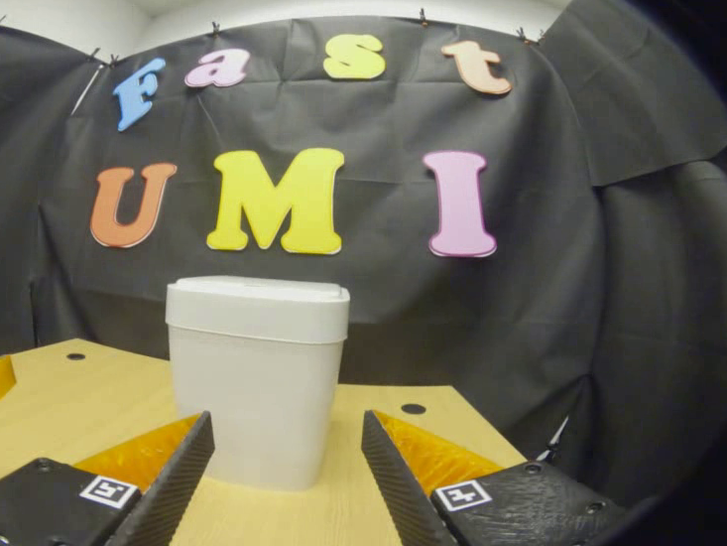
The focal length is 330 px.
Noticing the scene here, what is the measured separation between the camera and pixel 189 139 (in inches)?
29.78

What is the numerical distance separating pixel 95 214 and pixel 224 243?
0.50 metres

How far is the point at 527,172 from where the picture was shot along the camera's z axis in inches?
28.45

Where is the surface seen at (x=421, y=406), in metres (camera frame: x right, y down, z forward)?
(0.138, 0.323, 0.632)

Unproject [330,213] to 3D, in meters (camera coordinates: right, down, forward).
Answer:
(-0.075, -0.160, 0.750)

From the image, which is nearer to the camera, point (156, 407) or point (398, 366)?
point (156, 407)

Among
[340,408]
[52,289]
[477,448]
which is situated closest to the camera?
[477,448]

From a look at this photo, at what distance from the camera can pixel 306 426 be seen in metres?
0.31

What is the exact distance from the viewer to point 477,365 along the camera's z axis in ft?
2.46

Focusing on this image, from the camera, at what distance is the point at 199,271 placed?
739 mm

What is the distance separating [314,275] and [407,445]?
657 millimetres

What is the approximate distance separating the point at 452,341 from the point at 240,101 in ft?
3.10

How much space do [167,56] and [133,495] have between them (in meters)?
1.41

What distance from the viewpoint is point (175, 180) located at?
2.456ft

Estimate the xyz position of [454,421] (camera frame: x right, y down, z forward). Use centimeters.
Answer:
(19.9, 32.9, 56.0)

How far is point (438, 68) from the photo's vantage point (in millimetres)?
760

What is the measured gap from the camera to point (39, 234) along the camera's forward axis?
649mm

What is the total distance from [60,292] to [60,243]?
19.2 cm

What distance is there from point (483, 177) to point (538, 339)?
1.561 feet

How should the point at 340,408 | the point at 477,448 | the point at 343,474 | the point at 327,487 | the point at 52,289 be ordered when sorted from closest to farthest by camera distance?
the point at 327,487, the point at 343,474, the point at 477,448, the point at 340,408, the point at 52,289

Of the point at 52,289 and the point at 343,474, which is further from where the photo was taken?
the point at 52,289

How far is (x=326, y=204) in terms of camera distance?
0.75 meters

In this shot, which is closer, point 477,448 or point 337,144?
point 477,448
